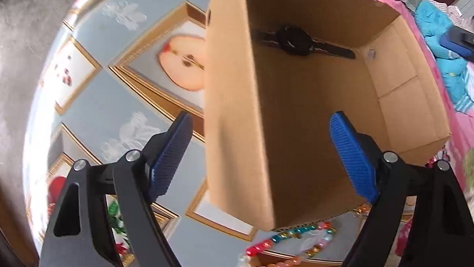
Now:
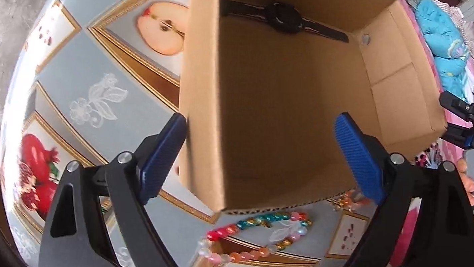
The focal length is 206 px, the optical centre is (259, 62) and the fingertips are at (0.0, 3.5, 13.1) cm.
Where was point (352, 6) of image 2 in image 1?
[358, 25]
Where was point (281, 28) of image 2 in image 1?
[293, 52]
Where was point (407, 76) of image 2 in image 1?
[412, 89]
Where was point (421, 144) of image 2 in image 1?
[428, 152]
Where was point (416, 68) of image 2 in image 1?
[420, 78]
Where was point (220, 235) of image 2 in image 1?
[257, 250]
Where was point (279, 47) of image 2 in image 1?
[291, 70]
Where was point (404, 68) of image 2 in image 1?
[409, 81]
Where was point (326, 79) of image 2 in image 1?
[339, 98]
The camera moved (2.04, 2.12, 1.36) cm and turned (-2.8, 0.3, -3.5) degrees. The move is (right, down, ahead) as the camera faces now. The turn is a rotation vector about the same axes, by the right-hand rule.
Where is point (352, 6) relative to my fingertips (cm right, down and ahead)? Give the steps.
Match in image 1: (358, 25)
Lens distortion: too large to triangulate
Depth by eye ≈ 28.9 cm
Right of the camera ≈ 14.4 cm
Down from the camera ≈ -8.7 cm
From the fingertips = (right, down, depth) - fingertips = (14.4, -8.7, 28.9) - (0.0, 3.5, 13.1) = (14.4, -12.2, 15.8) cm
Is that point where the fingertips would close? no
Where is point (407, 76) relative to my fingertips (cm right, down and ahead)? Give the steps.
Match in image 1: (412, 89)
Lens distortion: too large to triangulate
Depth by eye ≈ 25.8 cm
Right of the camera ≈ 22.9 cm
Down from the camera ≈ 2.2 cm
From the fingertips = (right, down, depth) - fingertips = (22.9, 2.2, 25.8) - (0.0, 3.5, 13.1) = (22.9, -1.3, 12.7) cm
Is that point where the fingertips would close? no
